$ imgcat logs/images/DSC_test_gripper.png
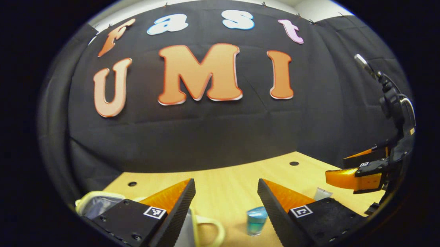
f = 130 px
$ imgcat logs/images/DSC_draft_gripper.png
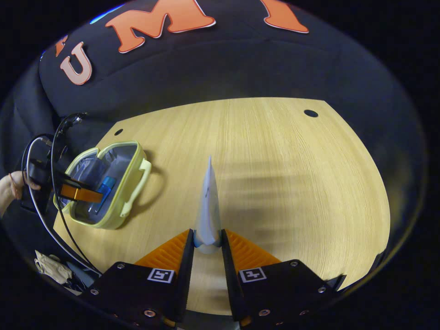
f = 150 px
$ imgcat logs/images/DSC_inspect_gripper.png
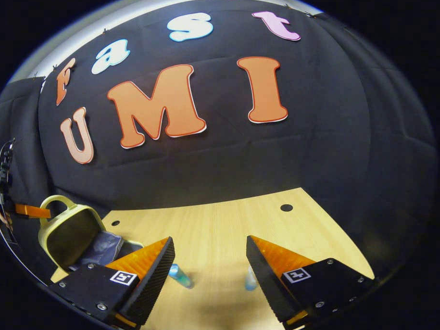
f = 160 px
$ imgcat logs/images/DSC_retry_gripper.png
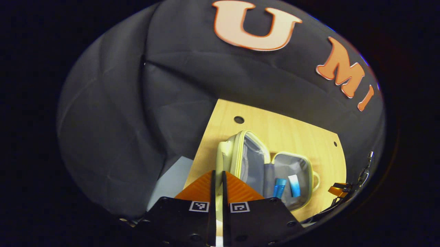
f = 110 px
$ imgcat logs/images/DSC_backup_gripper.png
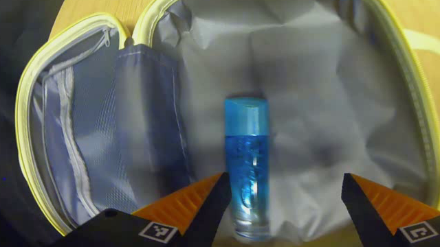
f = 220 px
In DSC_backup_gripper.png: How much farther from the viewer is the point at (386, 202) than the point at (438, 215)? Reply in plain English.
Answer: With the point at (438, 215) set to zero depth, the point at (386, 202) sits at 3.5 centimetres.
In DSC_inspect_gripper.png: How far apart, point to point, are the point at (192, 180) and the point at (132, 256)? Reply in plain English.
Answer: The distance from the point at (192, 180) to the point at (132, 256) is 54.7 centimetres.
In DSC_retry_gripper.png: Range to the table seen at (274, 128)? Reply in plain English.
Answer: Looking through the camera, the table seen at (274, 128) is about 54.4 centimetres away.
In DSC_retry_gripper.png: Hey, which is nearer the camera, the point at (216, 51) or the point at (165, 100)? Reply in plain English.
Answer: Looking at the point at (216, 51) and the point at (165, 100), the camera sits closer to the point at (216, 51).
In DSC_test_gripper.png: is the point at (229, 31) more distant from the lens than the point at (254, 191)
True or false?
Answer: true
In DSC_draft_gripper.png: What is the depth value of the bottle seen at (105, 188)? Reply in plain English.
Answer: In camera coordinates, the bottle seen at (105, 188) has a depth of 32.7 centimetres.
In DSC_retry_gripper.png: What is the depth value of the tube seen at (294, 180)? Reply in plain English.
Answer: The z-distance from the camera to the tube seen at (294, 180) is 31.1 centimetres.
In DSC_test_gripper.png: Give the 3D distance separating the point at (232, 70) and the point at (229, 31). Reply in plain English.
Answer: The vector from the point at (232, 70) to the point at (229, 31) has a length of 26.8 centimetres.
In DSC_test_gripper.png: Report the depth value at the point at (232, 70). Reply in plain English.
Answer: By my estimate, the point at (232, 70) is 51.1 centimetres from the camera.
